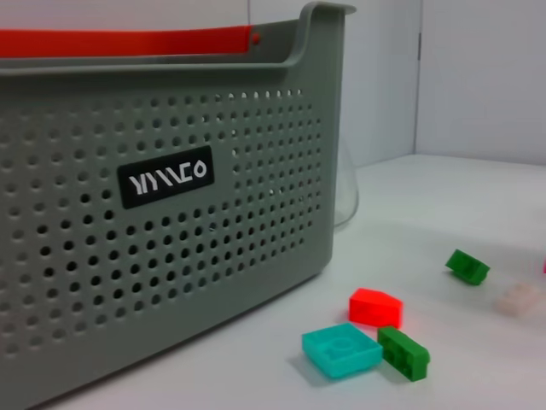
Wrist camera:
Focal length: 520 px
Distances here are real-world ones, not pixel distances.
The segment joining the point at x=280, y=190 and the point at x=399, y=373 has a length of 0.135 m.
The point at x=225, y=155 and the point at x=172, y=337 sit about 0.108 m from each other.
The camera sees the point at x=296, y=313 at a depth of 0.348 m.
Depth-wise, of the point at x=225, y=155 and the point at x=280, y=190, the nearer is the point at x=225, y=155.
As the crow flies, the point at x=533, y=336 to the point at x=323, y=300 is 0.131 m.
